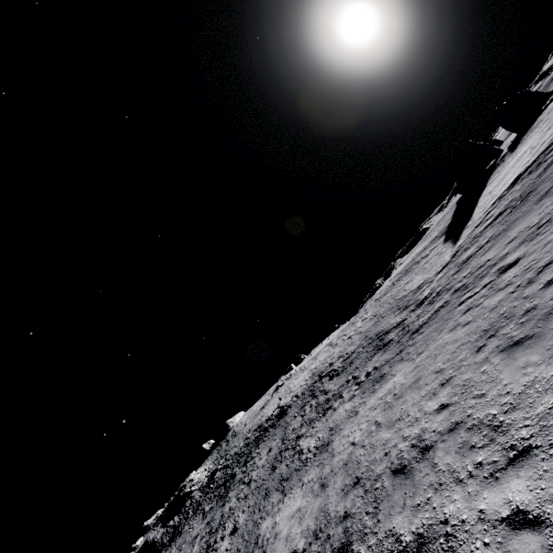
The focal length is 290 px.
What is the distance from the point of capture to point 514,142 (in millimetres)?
37066

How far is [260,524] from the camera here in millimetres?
16313

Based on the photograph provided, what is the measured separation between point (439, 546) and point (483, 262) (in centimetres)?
1207

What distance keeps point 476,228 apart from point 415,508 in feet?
65.9

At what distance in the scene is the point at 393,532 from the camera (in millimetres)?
5859

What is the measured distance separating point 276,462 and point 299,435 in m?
2.57

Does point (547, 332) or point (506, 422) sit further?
point (547, 332)

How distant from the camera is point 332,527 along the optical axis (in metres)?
8.41

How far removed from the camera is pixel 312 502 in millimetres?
11536

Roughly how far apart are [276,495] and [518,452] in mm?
16867

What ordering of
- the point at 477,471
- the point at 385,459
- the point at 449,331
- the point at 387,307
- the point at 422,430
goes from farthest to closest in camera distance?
the point at 387,307, the point at 449,331, the point at 385,459, the point at 422,430, the point at 477,471

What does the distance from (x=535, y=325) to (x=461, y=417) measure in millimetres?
2667

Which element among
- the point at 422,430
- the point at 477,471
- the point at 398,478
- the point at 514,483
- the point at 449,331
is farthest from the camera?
the point at 449,331

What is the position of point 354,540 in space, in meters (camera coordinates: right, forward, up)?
(1.85, 6.88, -6.27)

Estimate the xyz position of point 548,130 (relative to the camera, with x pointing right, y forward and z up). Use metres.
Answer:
(19.54, 20.94, 10.39)

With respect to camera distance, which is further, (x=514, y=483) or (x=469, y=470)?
(x=469, y=470)

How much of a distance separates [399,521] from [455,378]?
3.98 metres

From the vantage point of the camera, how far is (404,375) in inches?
482

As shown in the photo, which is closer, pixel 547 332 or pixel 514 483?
pixel 514 483

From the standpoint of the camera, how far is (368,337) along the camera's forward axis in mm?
26955

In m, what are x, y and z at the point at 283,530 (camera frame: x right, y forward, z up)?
(0.32, 12.40, -10.84)

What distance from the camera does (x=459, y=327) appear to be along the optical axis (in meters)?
10.5

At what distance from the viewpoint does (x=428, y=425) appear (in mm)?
7613
